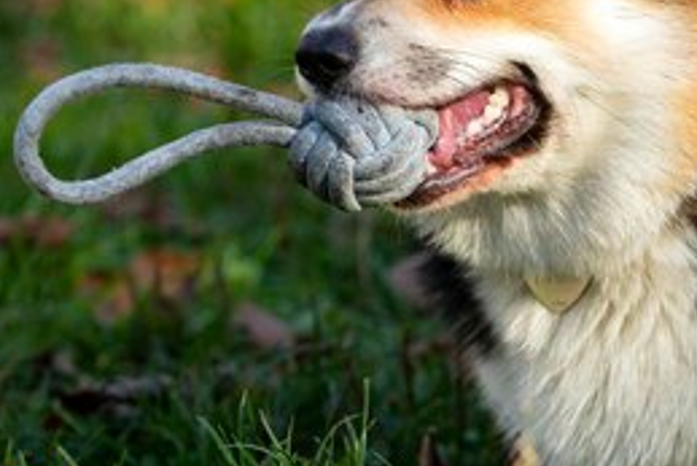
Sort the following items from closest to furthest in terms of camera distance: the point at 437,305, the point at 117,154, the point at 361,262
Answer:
the point at 437,305 < the point at 361,262 < the point at 117,154

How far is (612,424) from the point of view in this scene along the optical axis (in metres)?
3.09

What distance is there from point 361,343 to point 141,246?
901mm

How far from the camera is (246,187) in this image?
4.92 meters

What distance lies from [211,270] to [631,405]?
165 centimetres

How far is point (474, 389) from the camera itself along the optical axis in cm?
351

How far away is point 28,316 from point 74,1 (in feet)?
8.12

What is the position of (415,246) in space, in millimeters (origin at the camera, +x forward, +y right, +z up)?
(4524, 157, -31)

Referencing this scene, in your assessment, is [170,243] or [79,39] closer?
[170,243]

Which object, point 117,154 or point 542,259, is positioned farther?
point 117,154

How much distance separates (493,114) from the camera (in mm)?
2911

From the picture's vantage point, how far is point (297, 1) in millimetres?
6091

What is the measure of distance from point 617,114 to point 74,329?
1.65 metres

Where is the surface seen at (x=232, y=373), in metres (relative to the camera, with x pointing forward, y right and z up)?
(3.82, -0.22, -0.27)

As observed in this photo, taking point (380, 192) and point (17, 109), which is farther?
point (17, 109)

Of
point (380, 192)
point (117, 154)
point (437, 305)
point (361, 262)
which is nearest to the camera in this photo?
point (380, 192)

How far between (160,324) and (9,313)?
0.33 metres

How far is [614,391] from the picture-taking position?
307cm

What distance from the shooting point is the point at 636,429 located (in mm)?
3069

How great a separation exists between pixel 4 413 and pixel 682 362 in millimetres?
1339

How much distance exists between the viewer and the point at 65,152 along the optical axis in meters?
5.16

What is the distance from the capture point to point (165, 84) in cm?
298

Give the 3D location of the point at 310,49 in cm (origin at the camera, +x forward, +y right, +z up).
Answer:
(286, -6, 27)
